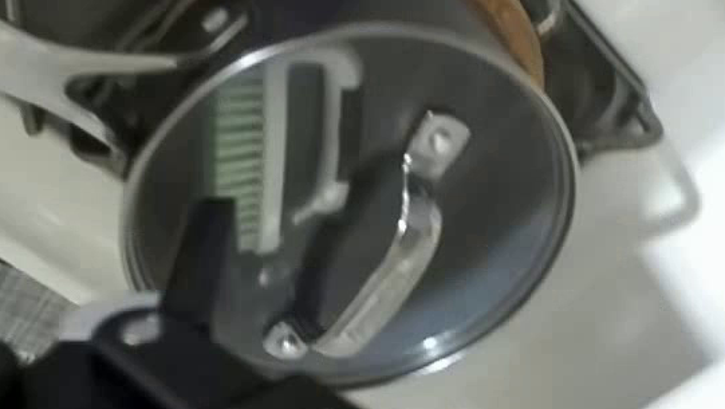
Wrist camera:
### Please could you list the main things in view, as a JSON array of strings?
["glass lid", "metal lid handle", "pot", "white stove", "dark stove grate", "black gripper", "pale grey handle at the upper left", "green striped shape seen in the lid"]

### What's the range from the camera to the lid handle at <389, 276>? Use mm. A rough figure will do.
359

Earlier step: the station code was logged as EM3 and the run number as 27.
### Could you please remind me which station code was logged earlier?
EM3

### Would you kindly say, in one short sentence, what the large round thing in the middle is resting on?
The lidded pot is on the stove.

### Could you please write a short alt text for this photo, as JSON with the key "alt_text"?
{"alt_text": "Blurry view from above of a round glass lid with a metal handle on a pot on a white stove, with a black gripper at the lower left"}

